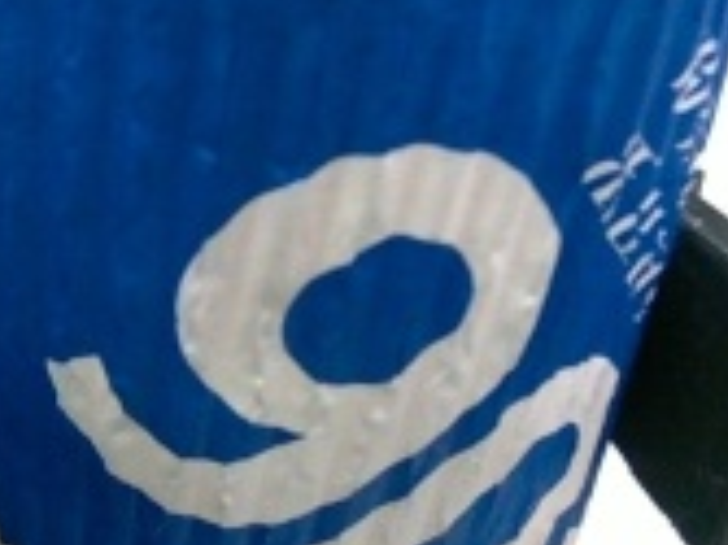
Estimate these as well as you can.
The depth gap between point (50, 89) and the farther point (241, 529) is 21 millimeters.
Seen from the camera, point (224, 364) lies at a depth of 72 millimeters.
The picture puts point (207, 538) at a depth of 82 millimeters.
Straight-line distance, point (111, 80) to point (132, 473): 35 millimeters.
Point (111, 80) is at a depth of 60 millimeters.
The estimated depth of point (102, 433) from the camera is 77 millimeters.
